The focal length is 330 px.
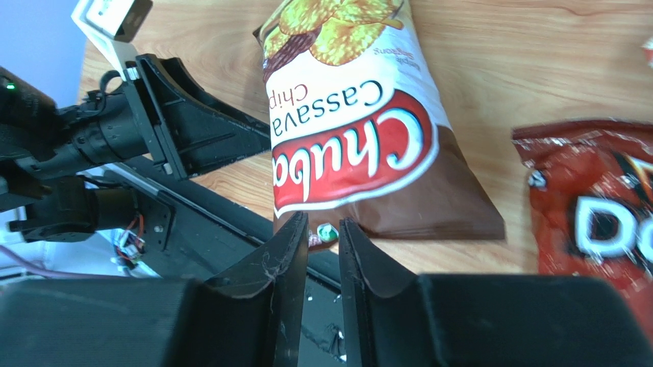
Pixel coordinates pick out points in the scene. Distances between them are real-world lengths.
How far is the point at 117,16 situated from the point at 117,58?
3.2 cm

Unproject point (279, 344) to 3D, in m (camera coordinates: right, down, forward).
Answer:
(-0.009, 0.035, 0.071)

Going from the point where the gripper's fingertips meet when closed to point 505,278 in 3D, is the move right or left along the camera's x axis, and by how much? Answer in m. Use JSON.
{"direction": "right", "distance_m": 0.020}

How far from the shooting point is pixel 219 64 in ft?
1.390

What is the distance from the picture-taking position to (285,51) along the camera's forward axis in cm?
23.6

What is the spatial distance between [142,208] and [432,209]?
1.517ft

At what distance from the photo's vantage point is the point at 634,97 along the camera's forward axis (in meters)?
0.219

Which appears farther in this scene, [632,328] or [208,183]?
[208,183]

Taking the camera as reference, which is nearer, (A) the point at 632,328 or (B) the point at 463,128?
(A) the point at 632,328

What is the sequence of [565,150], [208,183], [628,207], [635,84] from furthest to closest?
[208,183], [635,84], [565,150], [628,207]

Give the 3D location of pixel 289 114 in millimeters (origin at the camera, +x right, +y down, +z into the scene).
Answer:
(-22, -46, 221)

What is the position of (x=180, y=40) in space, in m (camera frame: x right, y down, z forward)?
(-0.201, -0.202, 0.464)

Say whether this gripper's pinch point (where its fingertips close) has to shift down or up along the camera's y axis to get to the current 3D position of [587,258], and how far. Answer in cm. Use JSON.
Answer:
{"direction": "down", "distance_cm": 2.5}

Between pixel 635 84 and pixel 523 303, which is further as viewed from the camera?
pixel 635 84

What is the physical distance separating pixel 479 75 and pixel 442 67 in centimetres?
3.2

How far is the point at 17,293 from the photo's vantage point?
0.110ft

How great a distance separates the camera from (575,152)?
191 mm

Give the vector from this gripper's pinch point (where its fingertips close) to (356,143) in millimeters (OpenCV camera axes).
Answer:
(21, -40, 45)

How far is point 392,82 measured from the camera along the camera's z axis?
199 millimetres

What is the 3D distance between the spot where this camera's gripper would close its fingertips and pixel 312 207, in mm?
45

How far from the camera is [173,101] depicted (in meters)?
0.253

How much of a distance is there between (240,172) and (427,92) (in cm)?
26.6

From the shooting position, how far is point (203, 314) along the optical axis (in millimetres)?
37

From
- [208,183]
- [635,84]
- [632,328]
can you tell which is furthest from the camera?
[208,183]

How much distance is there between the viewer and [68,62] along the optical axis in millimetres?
633

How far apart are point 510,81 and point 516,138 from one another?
0.072 m

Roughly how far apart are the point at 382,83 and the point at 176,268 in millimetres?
402
